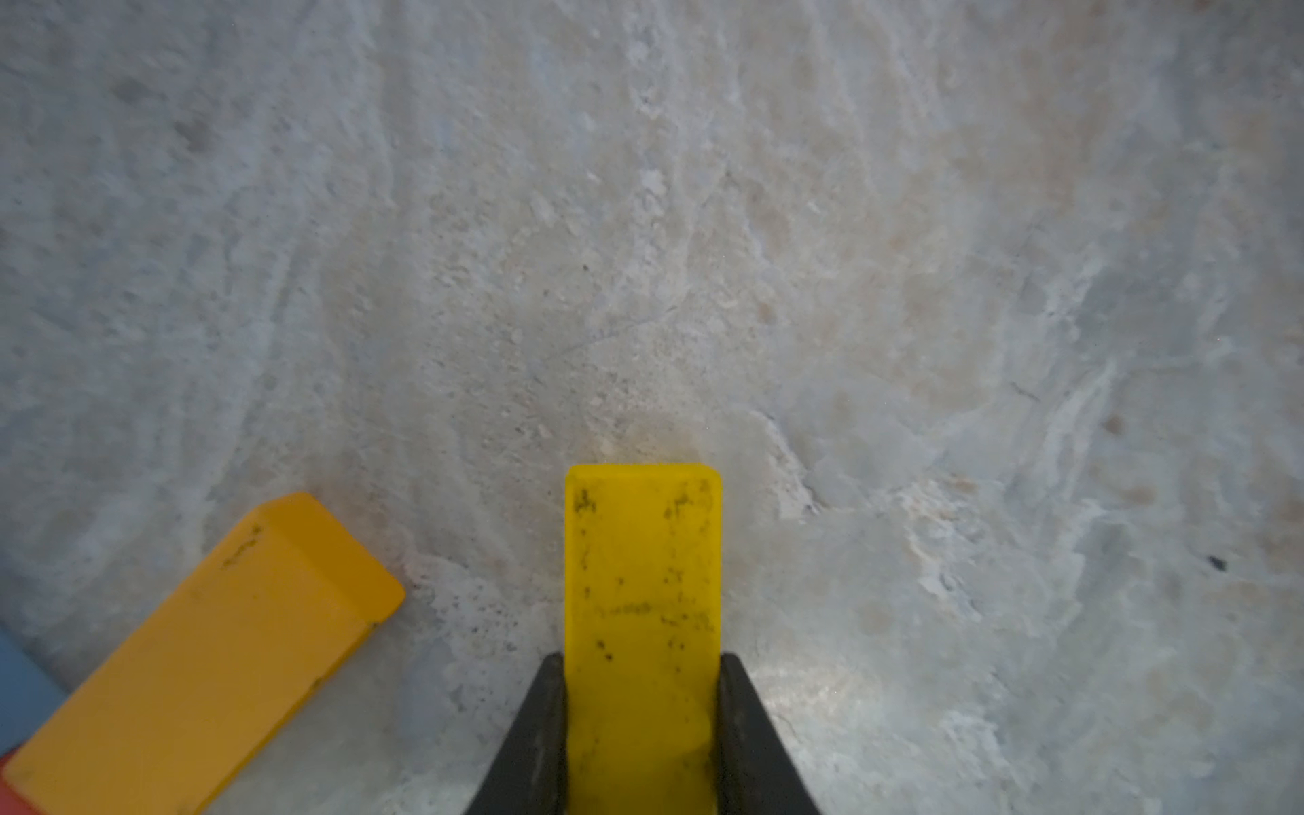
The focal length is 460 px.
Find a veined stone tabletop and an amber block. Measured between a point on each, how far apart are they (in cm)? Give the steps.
Veined stone tabletop: pixel (705, 246), depth ≈ 9.9 cm
Amber block: pixel (212, 657), depth ≈ 8.0 cm
Offset across the image ≈ 11.6 cm
Depth offset = 9.9 − 8.0 = 1.9 cm
Total distance = √(offset across the image² + depth offset²) = √(11.6² + 1.9²) = 11.8 cm
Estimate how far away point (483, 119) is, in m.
0.094
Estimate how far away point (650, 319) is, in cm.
9.8
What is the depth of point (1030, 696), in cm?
10.9
